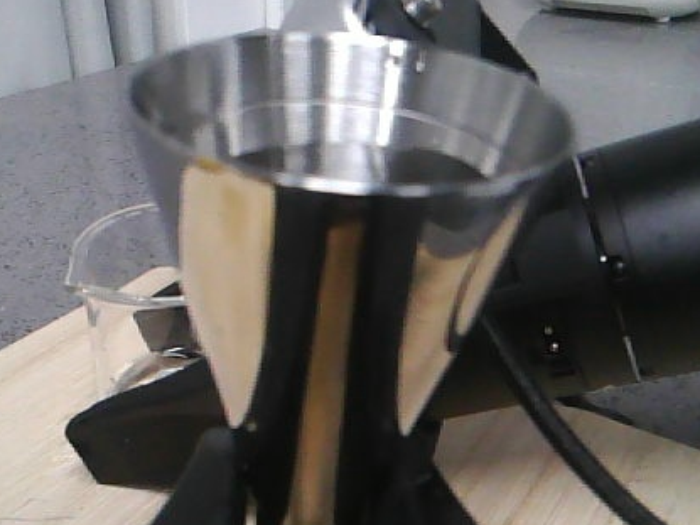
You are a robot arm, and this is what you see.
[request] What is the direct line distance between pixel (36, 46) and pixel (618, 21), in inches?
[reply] 22.7 in.
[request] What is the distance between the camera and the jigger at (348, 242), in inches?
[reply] 2.7 in.
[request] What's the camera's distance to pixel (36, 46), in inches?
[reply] 24.9 in.
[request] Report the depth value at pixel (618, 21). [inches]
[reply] 34.5 in.
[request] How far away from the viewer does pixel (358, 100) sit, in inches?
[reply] 4.0 in.
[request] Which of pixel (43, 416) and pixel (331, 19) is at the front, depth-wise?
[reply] Pixel (331, 19).
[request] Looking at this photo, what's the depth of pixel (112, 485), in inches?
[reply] 8.9 in.
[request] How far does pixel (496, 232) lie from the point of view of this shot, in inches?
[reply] 3.0 in.
